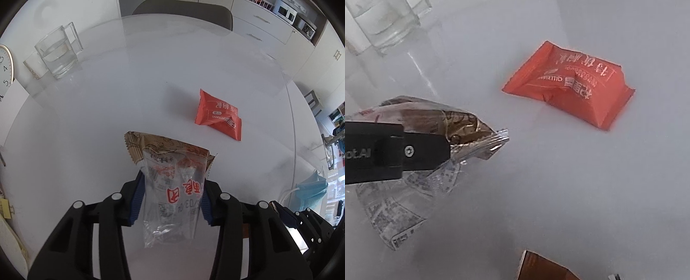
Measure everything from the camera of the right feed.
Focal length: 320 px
Query: Any idea how far the spot at pixel (675, 195) is from the spot at pixel (389, 189), in mm? Tell me briefly.
Result: Around 141 millimetres, point to point.
Query: How far from the camera would you say the spot at pixel (375, 97) is, in mm? Tell me briefly.
Result: Roughly 368 millimetres from the viewpoint.
Query: From this vantage point, how far off is the spot at pixel (389, 189), in mm? Answer in a sentence.
Result: Its depth is about 151 millimetres.
Query: How far does the spot at pixel (665, 210) lie from the point of view of this shot, in mm? Answer in a sentence.
Result: It's about 139 millimetres away.
Query: If you measured straight from the spot at pixel (470, 157) to the spot at pixel (665, 210) with a ruler, what would you get, in mm? Answer in a sentence.
Result: I'd say 108 millimetres.
Query: What depth does the camera see the spot at pixel (657, 59) at, in mm? Answer in a sentence.
Result: That's 220 millimetres.
Query: Who's farther from the camera here, the spot at pixel (470, 157) or the spot at pixel (662, 173)? Tell me briefly.
Result: the spot at pixel (470, 157)
Query: how far away is the spot at pixel (675, 195) from the camera in this shot
Use mm. Tell me briefly.
Result: Looks like 142 millimetres.
